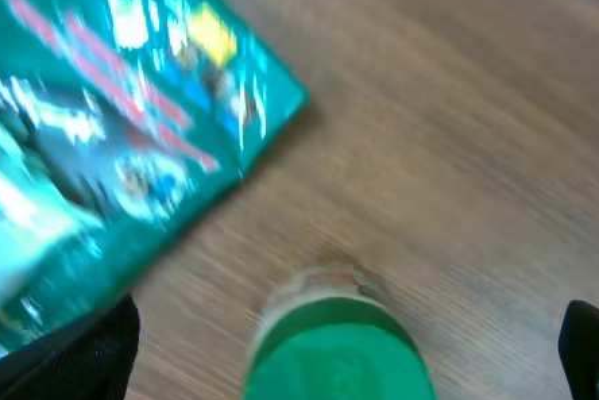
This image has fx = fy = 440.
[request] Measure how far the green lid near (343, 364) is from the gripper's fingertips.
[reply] I estimate 5.7cm.
